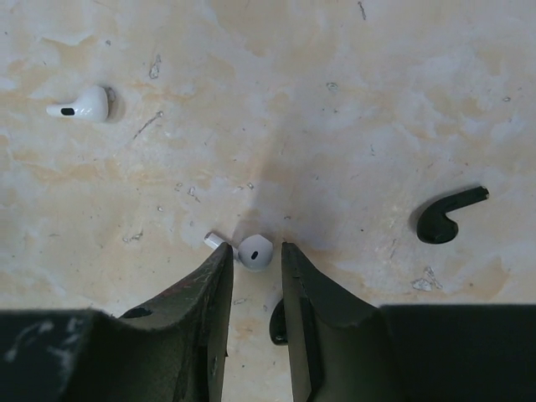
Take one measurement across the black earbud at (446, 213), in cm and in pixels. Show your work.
Real size ≈ 2.8 cm
Edges: (424, 241), (468, 188)
Apparent size = √((468 - 424)² + (241 - 188)²) = 69 px
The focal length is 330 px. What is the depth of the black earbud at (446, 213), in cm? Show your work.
Depth = focal length × real size / apparent size = 330 × 2.8 / 69 = 13.4 cm
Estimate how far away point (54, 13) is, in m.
0.149
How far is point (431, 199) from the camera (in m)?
0.139
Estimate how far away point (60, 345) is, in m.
0.031
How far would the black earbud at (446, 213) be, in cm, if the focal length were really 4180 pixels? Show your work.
Depth = focal length × real size / apparent size = 4180 × 2.8 / 69 = 169.6 cm
